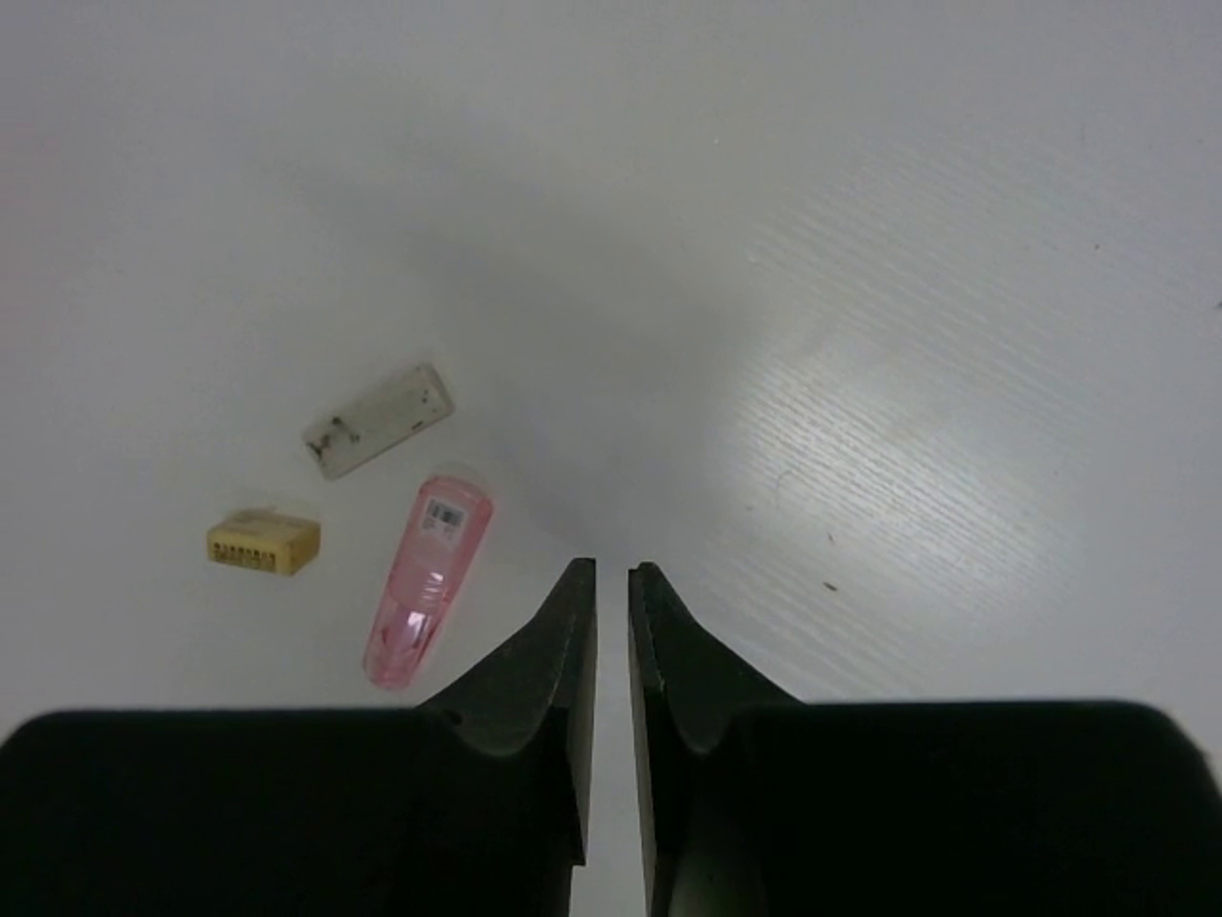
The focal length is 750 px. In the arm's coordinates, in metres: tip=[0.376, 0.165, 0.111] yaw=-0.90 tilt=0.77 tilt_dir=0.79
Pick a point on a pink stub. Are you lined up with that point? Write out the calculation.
Pink stub: at (451, 511)
Spot straight below the gripper: (655, 497)
Gap right in the image ≈ -0.074 m
Gap up in the image ≈ -0.004 m
Image right, in the arm's axes = (cos(yaw), sin(yaw)) = (cos(-0.90), sin(-0.90)) = (0.622, -0.783)
Image up, in the arm's axes = (-sin(yaw), cos(yaw)) = (0.783, 0.622)
Move = gap right × image right + gap up × image up = -0.074 × (0.622, -0.783) + (-0.004) × (0.783, 0.622) = (-0.049, 0.055) m
Goal = tip + move = (0.376, 0.165) + (-0.049, 0.055) = (0.327, 0.220) m
Length of the move = √((-0.049)² + 0.055²) = 0.074 m
Lined up (within 0.02 m)? 0.074 ≥ 0.02, so no
